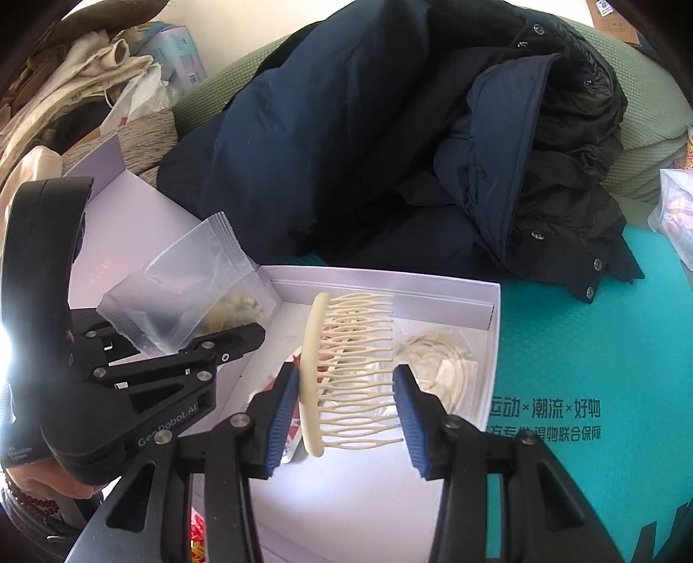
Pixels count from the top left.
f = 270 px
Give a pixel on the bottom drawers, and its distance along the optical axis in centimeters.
I can't spot any bottom drawers.
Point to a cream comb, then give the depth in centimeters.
(342, 368), 12.5 centimetres
